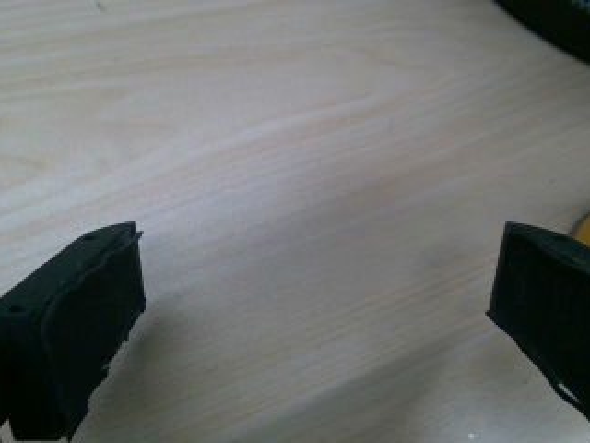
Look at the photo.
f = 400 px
Say which is more distant from the camera: point <380, 207> or point <17, 394>.
=> Point <380, 207>
the depth at point <120, 316>? No need to be exact.
=> ~80 mm
Determine the distance from point <380, 207> to point <120, 165>. No need to be exact.
=> ~84 mm
